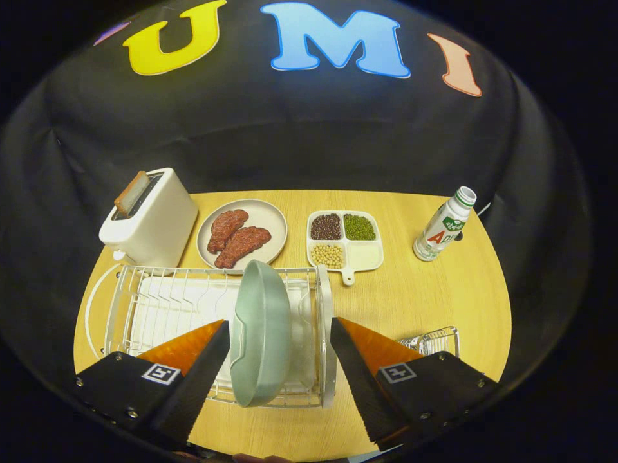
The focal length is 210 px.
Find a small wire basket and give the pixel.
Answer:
(436, 340)

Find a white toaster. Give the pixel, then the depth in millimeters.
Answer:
[153,219], 303 millimeters

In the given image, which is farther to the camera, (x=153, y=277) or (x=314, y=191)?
(x=314, y=191)

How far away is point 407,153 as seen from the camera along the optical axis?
55.9 centimetres

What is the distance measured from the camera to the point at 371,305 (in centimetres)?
35.1

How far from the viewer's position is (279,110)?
1.464 ft

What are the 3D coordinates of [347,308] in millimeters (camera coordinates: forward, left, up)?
(348, -71, -155)

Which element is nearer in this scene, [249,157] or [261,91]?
[261,91]

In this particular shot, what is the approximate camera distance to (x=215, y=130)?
465 millimetres

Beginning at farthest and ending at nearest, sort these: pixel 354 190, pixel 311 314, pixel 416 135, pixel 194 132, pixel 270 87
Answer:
pixel 354 190 → pixel 416 135 → pixel 194 132 → pixel 270 87 → pixel 311 314

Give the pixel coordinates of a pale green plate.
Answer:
(260,334)

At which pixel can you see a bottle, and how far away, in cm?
[444, 225], 32.4 cm

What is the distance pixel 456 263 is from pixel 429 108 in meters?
0.482

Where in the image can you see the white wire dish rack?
(150, 308)

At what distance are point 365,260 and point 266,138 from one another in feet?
1.418

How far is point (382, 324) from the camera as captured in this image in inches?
12.79

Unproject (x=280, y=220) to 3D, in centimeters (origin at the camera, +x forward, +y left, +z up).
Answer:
(46.6, 6.3, 2.7)

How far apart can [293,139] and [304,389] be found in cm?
63.4

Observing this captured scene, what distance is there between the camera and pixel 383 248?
1.446ft

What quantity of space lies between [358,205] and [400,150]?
0.256 m

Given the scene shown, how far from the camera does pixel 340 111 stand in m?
0.456

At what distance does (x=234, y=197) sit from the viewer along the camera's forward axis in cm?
53.9
